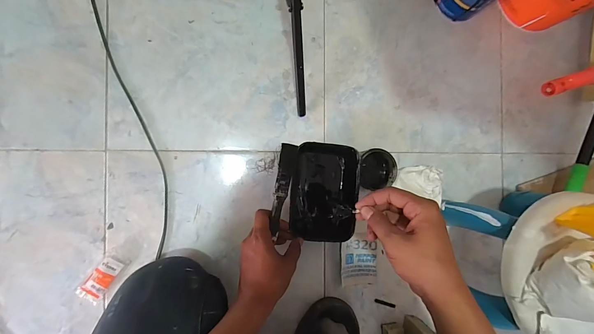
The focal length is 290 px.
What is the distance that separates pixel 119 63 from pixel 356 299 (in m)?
0.621

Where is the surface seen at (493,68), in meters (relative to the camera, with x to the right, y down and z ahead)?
(0.421, -0.210, 0.628)

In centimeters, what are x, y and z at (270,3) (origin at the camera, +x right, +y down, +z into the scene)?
(-5.0, -30.9, 55.6)

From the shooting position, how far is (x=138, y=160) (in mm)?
526

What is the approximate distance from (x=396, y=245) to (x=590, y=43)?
0.705 m

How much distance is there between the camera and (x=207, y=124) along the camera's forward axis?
54.0cm

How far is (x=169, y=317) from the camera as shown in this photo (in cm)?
38.2

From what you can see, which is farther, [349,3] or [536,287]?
[349,3]

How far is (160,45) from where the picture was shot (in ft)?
1.739

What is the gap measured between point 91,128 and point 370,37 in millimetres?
541

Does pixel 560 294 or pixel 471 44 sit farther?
pixel 471 44

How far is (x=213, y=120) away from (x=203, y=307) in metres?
0.311

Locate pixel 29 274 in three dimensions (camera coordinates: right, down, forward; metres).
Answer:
(-0.446, 0.180, 0.489)

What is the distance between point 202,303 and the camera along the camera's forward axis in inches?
16.23

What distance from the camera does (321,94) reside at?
22.62 inches

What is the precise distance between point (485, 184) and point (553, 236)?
0.749 ft

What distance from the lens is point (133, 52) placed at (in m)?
0.526

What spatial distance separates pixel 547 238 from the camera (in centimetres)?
40.4

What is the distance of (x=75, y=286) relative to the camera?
0.498m

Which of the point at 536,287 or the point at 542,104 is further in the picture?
the point at 542,104

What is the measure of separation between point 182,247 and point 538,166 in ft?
2.462

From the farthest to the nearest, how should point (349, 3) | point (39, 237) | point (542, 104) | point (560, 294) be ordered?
point (542, 104) > point (349, 3) > point (39, 237) > point (560, 294)

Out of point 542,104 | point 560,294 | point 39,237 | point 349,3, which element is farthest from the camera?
point 542,104
